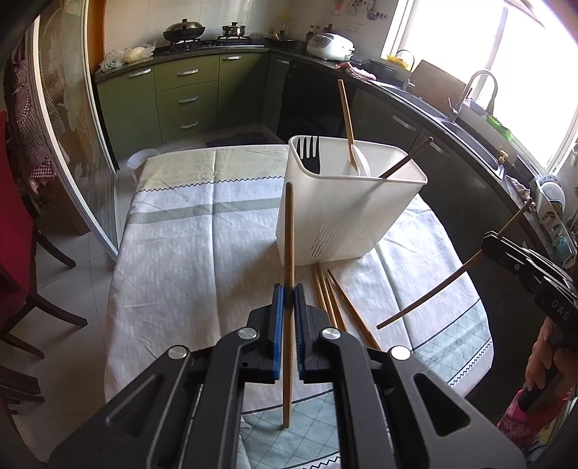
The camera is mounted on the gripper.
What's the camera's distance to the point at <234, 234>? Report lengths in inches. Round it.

The camera is 12 in from the point at <234, 234>.

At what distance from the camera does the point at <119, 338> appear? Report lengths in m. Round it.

Estimated at 0.19 m.

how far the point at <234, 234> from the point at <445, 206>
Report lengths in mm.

About 902 mm.

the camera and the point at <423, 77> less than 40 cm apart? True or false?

False

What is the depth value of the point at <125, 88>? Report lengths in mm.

895 mm, roughly.

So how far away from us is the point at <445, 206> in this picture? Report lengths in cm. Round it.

Looks like 78 cm.

